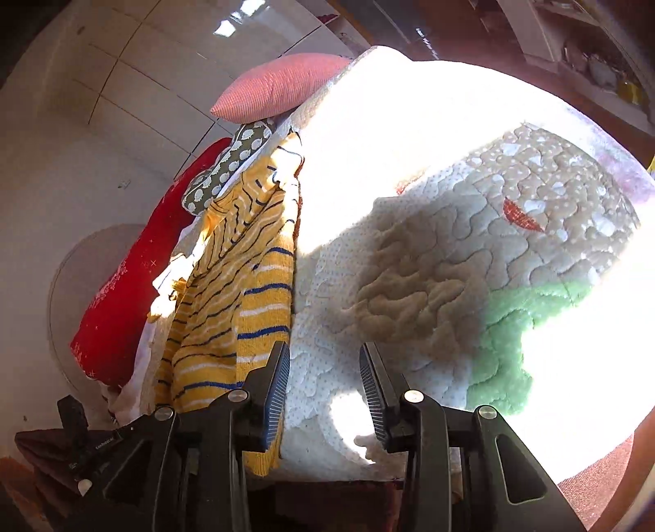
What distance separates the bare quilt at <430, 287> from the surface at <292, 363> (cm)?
11.5 centimeters
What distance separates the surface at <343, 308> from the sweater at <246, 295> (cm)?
10.6 centimeters
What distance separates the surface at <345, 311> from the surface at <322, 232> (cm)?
10.0 centimeters
